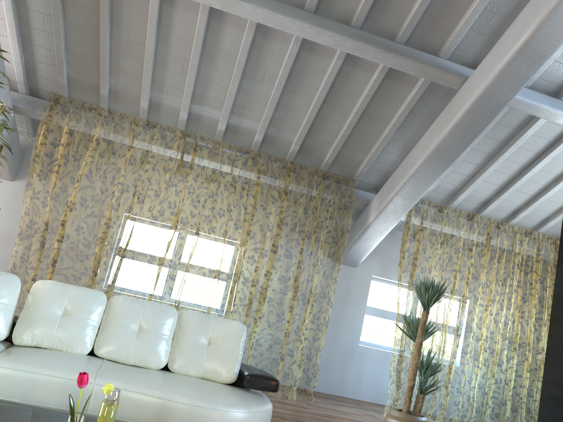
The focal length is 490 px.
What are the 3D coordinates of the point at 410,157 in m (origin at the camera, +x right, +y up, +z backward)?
(1.33, 0.55, -5.01)

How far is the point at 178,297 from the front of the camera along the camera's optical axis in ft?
33.5

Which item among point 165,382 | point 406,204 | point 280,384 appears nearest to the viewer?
point 165,382

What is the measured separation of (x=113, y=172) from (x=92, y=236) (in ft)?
5.17

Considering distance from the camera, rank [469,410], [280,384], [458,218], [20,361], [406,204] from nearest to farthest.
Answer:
[20,361], [406,204], [280,384], [469,410], [458,218]

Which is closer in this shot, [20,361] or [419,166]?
[20,361]

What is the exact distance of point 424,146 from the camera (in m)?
4.76

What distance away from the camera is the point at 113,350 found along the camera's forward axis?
310 cm

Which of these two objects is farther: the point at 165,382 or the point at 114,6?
the point at 114,6

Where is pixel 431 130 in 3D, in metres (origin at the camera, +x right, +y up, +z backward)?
(1.44, 0.78, -4.70)

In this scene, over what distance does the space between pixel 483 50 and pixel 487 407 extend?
13949 mm

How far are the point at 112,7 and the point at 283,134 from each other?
212 cm

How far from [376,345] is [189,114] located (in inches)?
153

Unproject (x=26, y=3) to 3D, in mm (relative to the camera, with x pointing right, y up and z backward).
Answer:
(-2321, 1890, -4440)

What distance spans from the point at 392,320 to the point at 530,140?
2939 millimetres

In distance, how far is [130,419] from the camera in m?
2.66

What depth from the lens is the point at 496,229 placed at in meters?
12.2

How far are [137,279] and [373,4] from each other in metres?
8.28

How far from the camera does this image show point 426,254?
12.1 m

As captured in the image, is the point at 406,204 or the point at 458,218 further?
the point at 458,218

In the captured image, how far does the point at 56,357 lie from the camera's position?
282cm

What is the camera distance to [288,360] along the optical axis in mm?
10200

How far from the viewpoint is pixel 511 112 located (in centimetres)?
488
